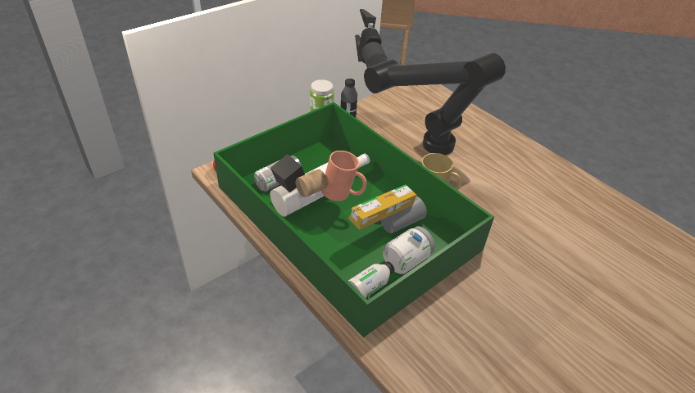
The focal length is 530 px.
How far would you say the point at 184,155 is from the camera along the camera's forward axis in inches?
70.54

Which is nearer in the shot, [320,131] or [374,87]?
[374,87]

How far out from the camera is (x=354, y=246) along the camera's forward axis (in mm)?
1315

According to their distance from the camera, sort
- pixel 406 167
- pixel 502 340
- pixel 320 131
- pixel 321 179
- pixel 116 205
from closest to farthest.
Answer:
pixel 502 340 < pixel 321 179 < pixel 406 167 < pixel 320 131 < pixel 116 205

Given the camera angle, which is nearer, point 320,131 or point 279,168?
point 279,168

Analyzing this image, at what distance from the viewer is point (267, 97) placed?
188.2cm

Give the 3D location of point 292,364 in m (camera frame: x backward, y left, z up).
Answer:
(-1.994, 0.207, -0.632)

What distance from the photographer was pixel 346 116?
5.044 feet

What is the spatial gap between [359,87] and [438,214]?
3.071 feet

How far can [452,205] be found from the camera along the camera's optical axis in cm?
133.7

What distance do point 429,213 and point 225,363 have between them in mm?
1057

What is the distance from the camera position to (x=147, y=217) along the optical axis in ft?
8.24

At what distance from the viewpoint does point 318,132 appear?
1.59m

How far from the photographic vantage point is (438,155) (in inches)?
57.61

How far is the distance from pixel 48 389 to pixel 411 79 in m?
1.65

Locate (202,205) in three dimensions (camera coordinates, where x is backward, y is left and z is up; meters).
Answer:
(-1.979, 0.538, -0.035)

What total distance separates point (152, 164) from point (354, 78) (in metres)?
1.29
